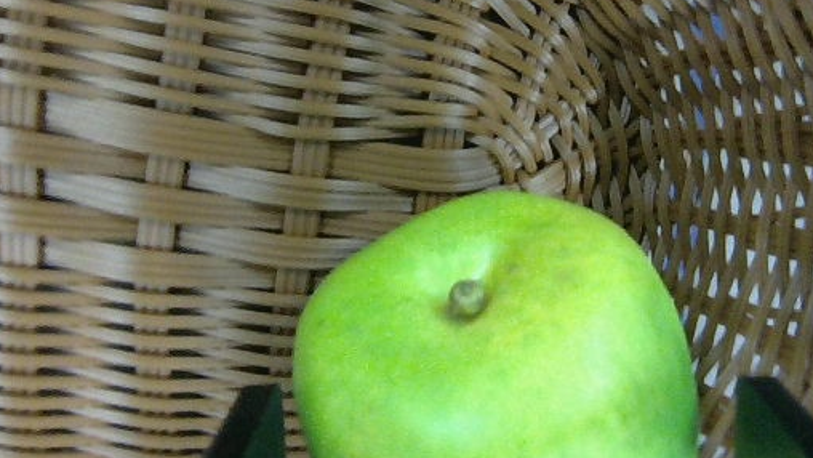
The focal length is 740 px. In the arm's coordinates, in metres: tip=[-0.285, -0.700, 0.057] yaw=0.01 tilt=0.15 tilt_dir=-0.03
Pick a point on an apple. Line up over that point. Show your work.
Apple: at (495, 362)
Going straight down, the gripper lands at: (504, 397)
Offset right in the picture ≈ -0.007 m
Offset up in the picture ≈ 0.017 m
Picture right, in the arm's axes = (cos(yaw), sin(yaw)) = (cos(0.01), sin(0.01)) = (1.000, 0.010)
Picture up, in the arm's axes = (-sin(yaw), cos(yaw)) = (-0.010, 1.000)
Move = offset right × picture right + offset up × picture up = -0.007 × (1.000, 0.010) + 0.017 × (-0.010, 1.000) = (-0.007, 0.017) m
Target = tip + move = (-0.285, -0.700) + (-0.007, 0.017) = (-0.292, -0.683) m
Distance to move = √((-0.007)² + 0.017²) = 0.018 m
Already lined up (within 0.02 m)? 0.018 < 0.02, so yes
